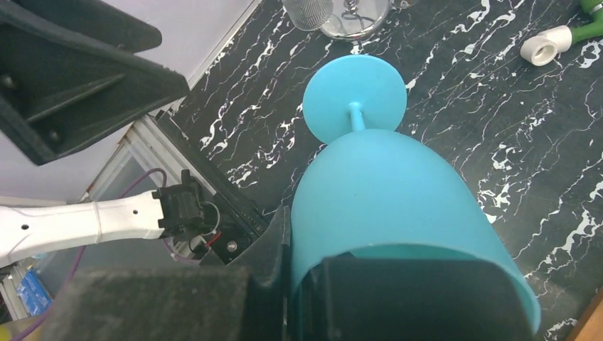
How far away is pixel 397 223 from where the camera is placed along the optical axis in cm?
8.2

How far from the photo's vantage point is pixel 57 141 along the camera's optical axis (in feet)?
0.510

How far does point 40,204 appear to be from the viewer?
667mm

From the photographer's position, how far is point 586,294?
0.401 meters

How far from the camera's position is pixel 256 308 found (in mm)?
47

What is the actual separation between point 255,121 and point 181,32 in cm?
26.3

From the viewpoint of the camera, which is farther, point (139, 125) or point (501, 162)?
point (139, 125)

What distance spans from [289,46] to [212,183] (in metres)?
0.319

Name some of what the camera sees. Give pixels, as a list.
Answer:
- blue wine glass (398, 206)

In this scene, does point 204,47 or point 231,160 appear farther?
point 204,47

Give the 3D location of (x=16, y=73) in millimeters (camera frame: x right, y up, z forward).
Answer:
(-128, 45, 137)

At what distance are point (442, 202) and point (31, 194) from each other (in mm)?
835

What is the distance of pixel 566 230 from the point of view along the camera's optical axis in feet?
1.379

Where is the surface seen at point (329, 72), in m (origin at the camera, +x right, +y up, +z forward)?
(0.018, 0.068, 0.205)

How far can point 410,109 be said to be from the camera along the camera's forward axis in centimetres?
52.1

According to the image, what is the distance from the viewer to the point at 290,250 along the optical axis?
9.7 cm

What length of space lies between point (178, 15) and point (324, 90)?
567mm

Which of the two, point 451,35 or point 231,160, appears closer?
point 451,35
